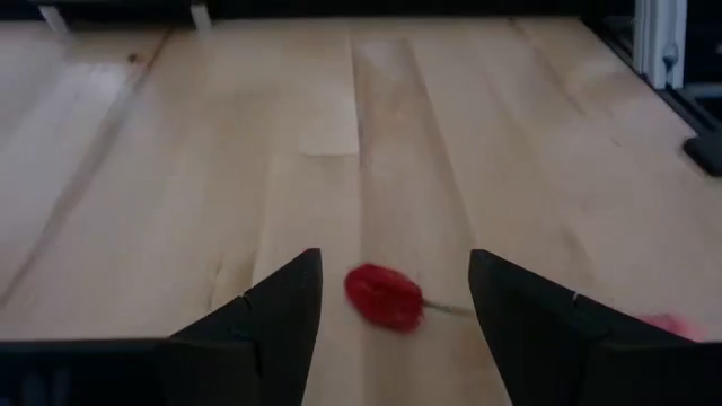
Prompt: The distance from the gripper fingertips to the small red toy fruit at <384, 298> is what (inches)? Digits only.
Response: 1.3

